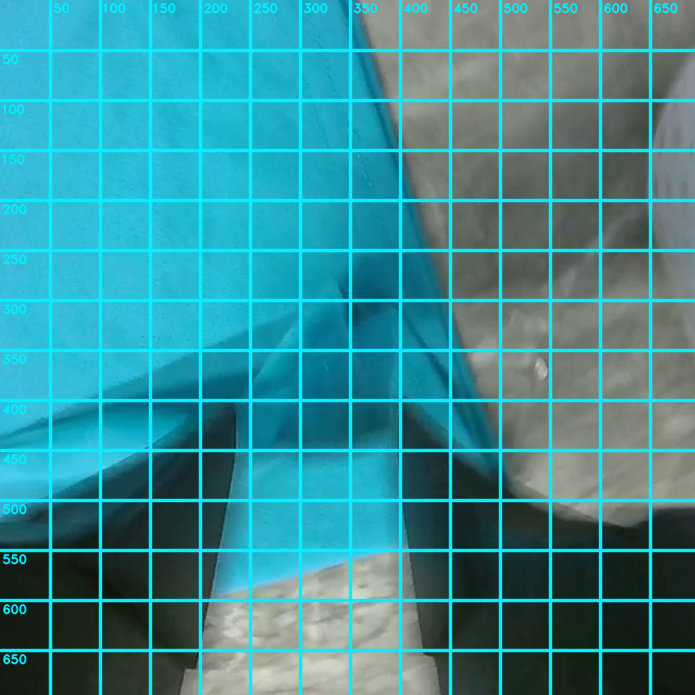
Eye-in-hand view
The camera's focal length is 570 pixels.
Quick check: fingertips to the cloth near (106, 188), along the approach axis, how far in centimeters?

6.7 cm

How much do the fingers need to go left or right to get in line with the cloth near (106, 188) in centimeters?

left by 6.6 cm

